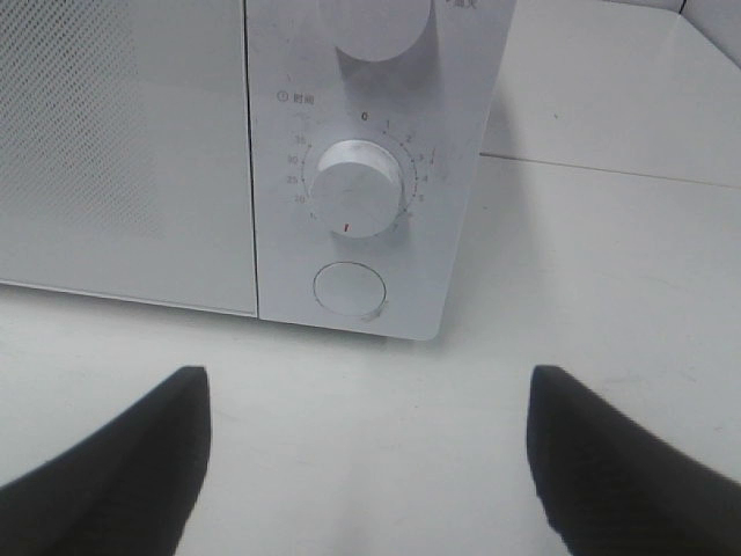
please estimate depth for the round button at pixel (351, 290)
roughly 27.9 centimetres
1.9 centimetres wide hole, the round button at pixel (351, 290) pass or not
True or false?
false
